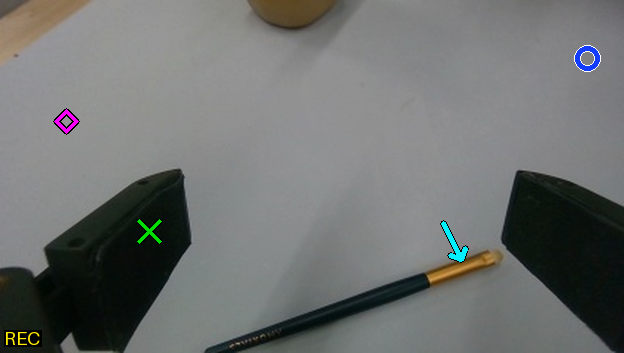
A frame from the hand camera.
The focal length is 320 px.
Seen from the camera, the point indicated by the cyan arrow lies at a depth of 160 millimetres.
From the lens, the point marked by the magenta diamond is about 217 millimetres away.
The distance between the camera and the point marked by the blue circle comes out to 227 millimetres.
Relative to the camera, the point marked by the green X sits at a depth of 73 millimetres.
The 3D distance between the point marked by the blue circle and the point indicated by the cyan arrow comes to 188 millimetres.
